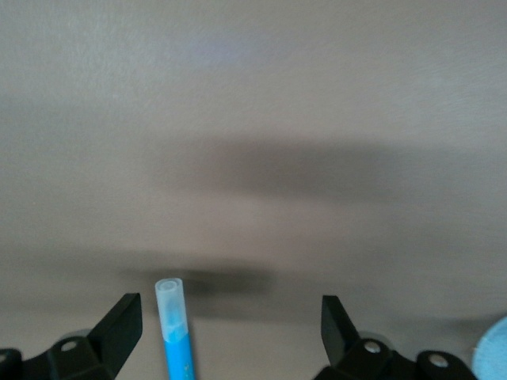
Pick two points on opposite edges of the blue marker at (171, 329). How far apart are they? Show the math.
Real size ~ 1.5 cm
Opposite edges: (162, 331), (188, 328)
Size in pixels = sqrt((188 - 162)**2 + (331 - 328)**2) = 26 px
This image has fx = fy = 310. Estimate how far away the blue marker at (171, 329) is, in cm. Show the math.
Distance from the camera = focal length * real size / size in pixels = 310 * 1.5 / 26 = 17.9 cm
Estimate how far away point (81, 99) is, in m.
0.16
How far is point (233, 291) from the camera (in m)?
0.19
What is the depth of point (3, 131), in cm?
15.9
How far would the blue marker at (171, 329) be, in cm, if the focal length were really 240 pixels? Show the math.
Distance from the camera = focal length * real size / size in pixels = 240 * 1.5 / 26 = 13.8 cm
